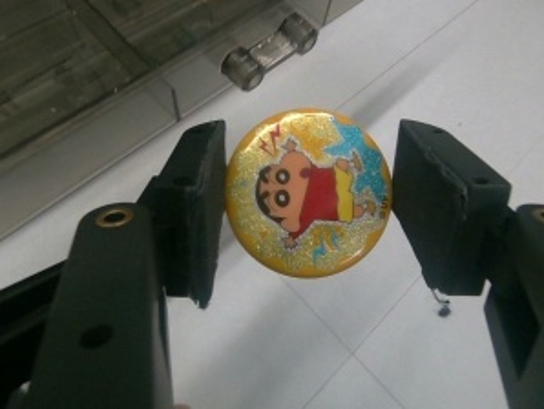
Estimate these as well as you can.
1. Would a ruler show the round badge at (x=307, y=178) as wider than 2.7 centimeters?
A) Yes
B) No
A)
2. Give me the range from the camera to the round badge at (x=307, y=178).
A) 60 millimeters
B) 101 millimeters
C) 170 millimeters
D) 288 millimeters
B)
